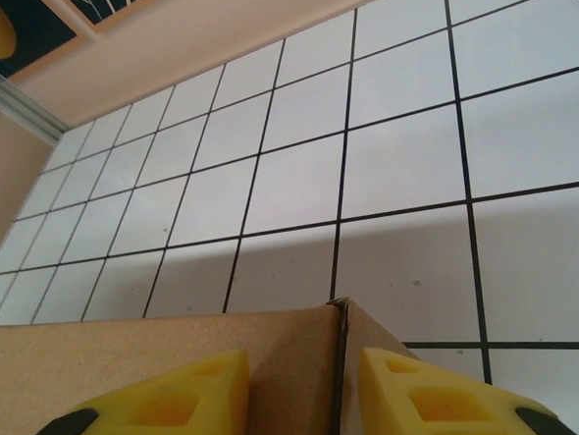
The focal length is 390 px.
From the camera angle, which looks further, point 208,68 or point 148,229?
point 208,68

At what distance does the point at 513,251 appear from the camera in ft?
0.779

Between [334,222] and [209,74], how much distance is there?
365mm

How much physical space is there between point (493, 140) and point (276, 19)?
36.9 centimetres

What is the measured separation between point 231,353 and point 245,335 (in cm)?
1.9

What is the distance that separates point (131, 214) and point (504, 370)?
42.6cm

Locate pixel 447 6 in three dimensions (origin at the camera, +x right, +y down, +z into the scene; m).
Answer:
(0.158, -0.211, 0.387)

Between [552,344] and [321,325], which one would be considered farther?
[552,344]

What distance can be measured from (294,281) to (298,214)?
0.208 feet

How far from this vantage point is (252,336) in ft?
0.341

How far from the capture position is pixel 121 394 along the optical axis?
70 millimetres

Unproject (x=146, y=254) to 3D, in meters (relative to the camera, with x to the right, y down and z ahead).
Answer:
(-0.156, 0.041, 0.426)

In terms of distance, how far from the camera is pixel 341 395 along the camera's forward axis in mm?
91

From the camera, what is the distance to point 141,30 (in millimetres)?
587

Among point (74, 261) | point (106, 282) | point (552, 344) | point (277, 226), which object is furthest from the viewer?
point (74, 261)

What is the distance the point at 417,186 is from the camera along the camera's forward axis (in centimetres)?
29.8

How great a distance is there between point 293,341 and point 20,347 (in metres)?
0.126

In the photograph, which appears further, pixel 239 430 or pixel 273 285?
pixel 273 285

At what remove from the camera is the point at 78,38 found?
24.30 inches

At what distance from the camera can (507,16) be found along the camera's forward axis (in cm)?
34.1

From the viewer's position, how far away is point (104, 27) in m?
0.591

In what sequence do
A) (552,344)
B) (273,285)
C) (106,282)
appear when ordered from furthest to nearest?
(106,282) > (273,285) > (552,344)

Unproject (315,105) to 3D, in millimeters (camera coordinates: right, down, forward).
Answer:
(28, -118, 411)
